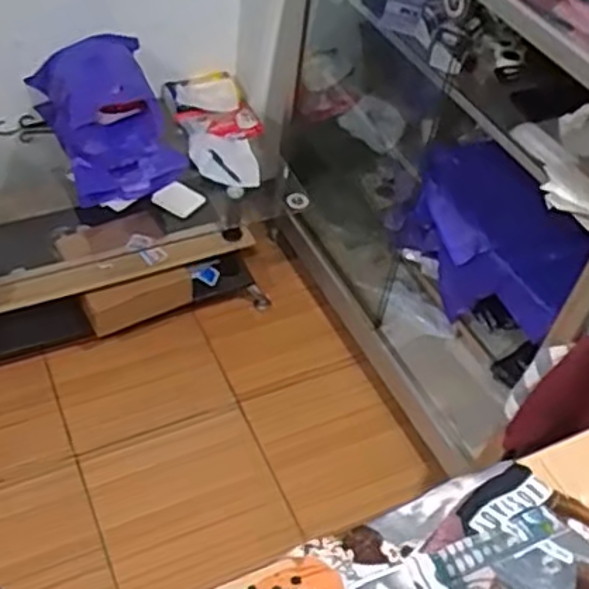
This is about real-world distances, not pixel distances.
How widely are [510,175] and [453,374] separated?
21.40 inches

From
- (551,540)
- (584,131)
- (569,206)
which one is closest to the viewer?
(551,540)

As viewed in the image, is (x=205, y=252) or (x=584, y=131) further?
(x=205, y=252)

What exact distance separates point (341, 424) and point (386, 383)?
155 mm

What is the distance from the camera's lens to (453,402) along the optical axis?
179.0 centimetres

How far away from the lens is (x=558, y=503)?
686mm

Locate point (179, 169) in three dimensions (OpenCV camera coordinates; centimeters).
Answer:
(-25.9, -28.1, 174.7)

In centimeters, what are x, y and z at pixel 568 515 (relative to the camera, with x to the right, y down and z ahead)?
(23.2, 18.7, 68.1)

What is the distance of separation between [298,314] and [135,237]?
0.484m

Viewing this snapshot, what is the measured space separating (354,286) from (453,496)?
4.328ft

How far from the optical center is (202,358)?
1.918m

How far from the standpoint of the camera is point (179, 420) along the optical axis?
181.7 cm

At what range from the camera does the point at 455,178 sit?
5.011 ft

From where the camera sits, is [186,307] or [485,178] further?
[186,307]

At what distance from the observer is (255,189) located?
1.841 meters

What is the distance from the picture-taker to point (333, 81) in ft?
6.889

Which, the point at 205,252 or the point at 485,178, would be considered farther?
the point at 205,252

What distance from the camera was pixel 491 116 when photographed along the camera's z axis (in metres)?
1.412

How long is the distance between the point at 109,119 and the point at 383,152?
68.6 cm

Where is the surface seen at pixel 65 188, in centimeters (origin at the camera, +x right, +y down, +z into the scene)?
(-55.5, -25.8, 186.5)

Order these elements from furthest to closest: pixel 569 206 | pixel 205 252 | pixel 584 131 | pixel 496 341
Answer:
pixel 205 252 → pixel 496 341 → pixel 584 131 → pixel 569 206

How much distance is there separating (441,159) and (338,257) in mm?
523

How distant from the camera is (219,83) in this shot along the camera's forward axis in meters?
1.954
